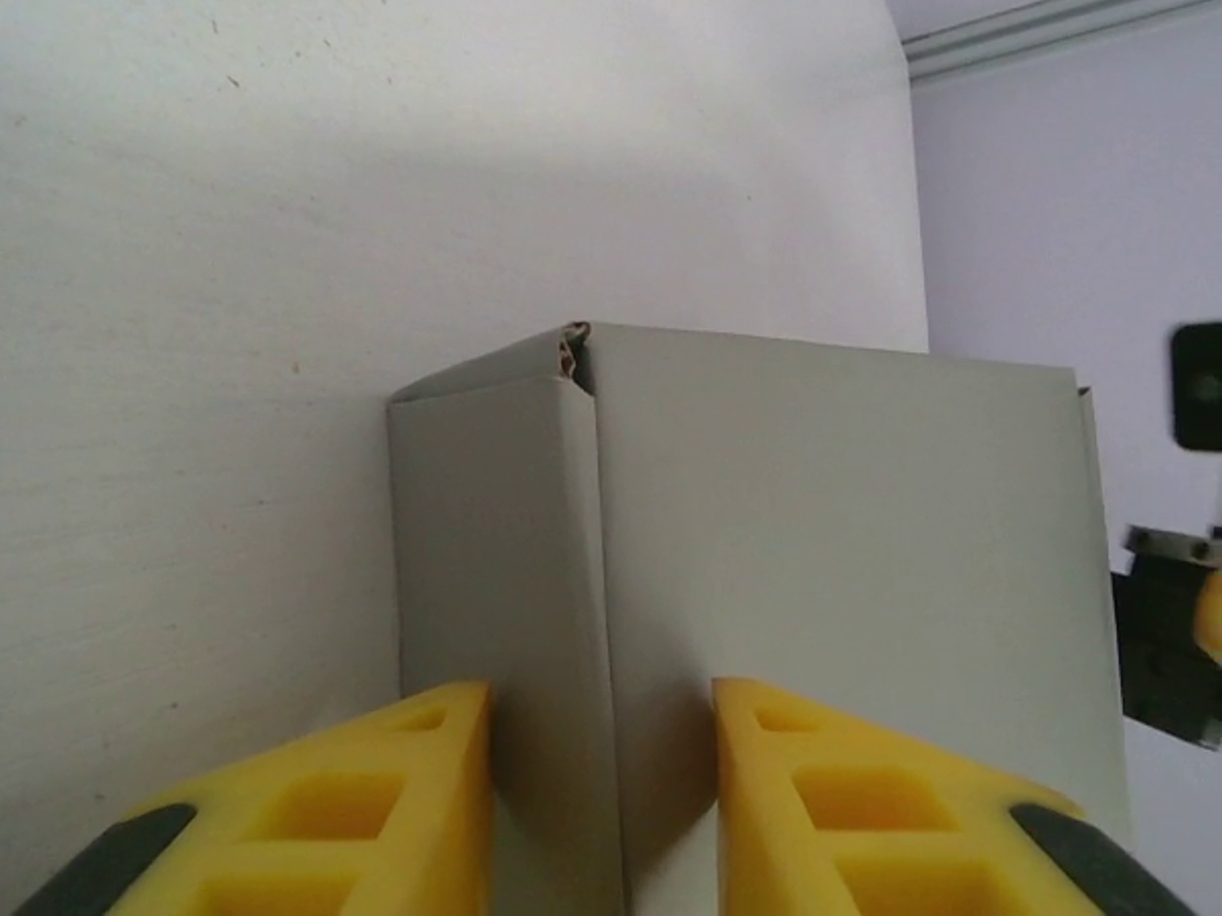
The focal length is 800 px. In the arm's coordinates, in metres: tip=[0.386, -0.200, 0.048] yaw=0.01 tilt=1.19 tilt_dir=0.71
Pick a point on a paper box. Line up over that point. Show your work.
Paper box: at (837, 531)
Spot straight below the gripper: (583, 724)
Offset right in the picture ≈ 0.029 m
Offset up in the picture ≈ 0.023 m
Picture right, in the arm's axes = (cos(yaw), sin(yaw)) = (cos(0.01), sin(0.01)) = (1.000, 0.010)
Picture up, in the arm's axes = (-sin(yaw), cos(yaw)) = (-0.010, 1.000)
Move = offset right · picture right + offset up · picture up = 0.029 · (1.000, 0.010) + 0.023 · (-0.010, 1.000) = (0.029, 0.023) m
Target = tip + move = (0.386, -0.200) + (0.029, 0.023) = (0.415, -0.177) m
Length of the move = √(0.029² + 0.023²) = 0.037 m
Lined up to begin with (within 0.02 m)? 0.037 ≥ 0.02, so no
